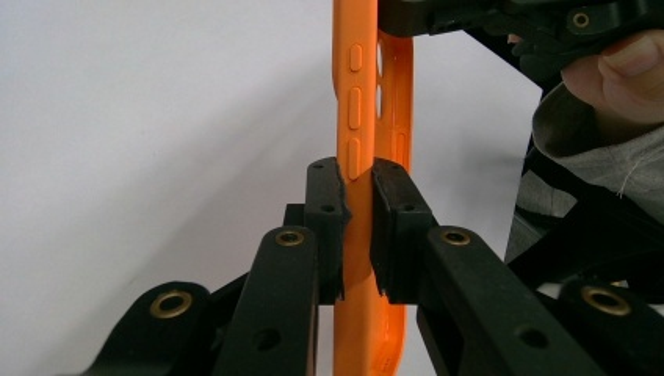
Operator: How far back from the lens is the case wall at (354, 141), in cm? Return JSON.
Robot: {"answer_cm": 10.0}
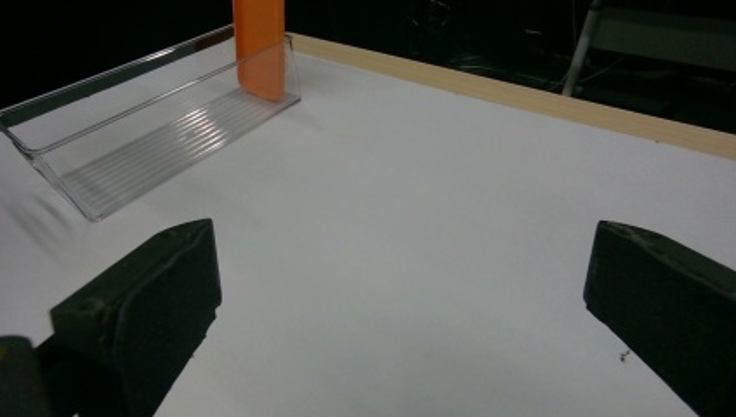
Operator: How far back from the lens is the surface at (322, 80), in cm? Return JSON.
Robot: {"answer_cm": 48.0}
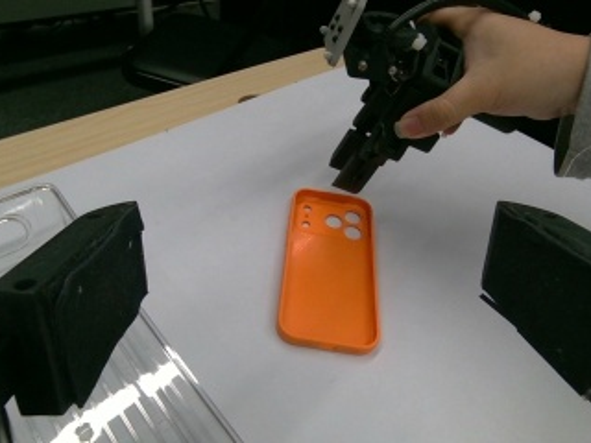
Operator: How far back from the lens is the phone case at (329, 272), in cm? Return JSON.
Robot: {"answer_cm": 33.1}
